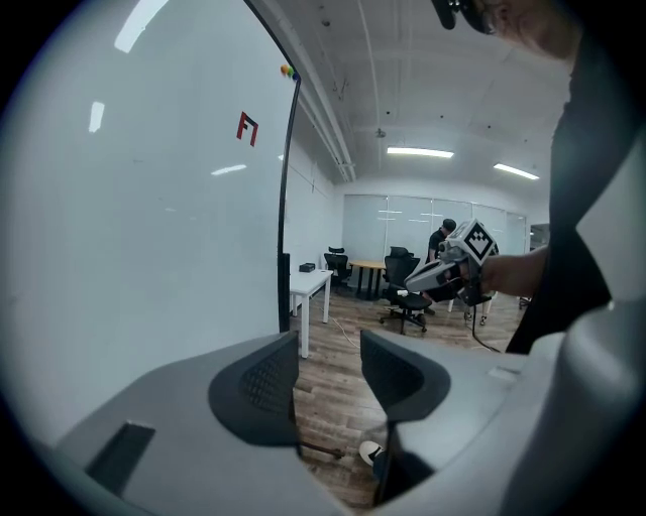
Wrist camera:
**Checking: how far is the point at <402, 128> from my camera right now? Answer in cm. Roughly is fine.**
About 247 centimeters

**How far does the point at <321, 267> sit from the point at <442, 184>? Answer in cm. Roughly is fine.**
About 369 centimeters

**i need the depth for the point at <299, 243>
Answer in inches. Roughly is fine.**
About 94 inches

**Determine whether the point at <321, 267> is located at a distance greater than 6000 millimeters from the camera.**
Nope

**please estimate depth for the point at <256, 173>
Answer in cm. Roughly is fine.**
About 27 centimeters

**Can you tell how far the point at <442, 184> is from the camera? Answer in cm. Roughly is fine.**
About 307 centimeters

